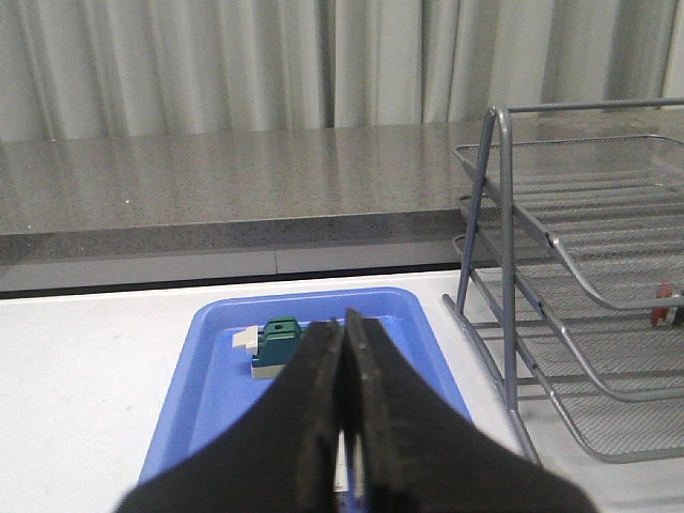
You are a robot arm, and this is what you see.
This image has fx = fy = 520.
Does the spot at (211,469) appear closer to the camera than the spot at (528,180) in this picture? (yes/no) -> yes
From the camera's point of view, which is nearer: the spot at (386,393) or the spot at (80,86)? -> the spot at (386,393)
nearer the camera? the spot at (313,253) or the spot at (89,130) -> the spot at (313,253)
I'd like the distance from the camera to the spot at (638,51). -> 47.7 inches
